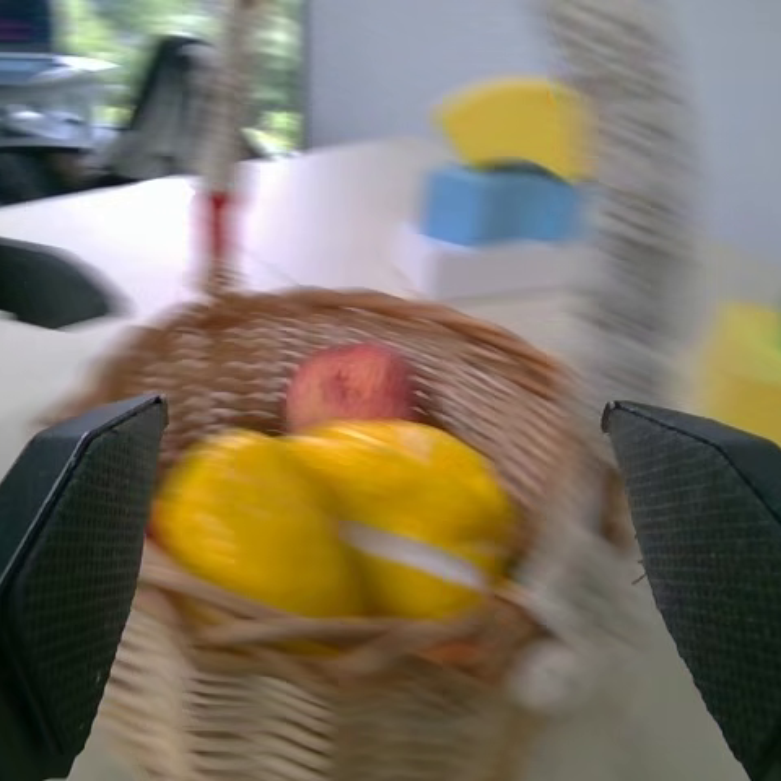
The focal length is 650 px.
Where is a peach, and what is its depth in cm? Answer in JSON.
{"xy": [349, 383], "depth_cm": 26.3}
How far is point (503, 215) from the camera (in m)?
0.477
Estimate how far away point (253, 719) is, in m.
0.153
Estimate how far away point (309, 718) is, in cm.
14.6
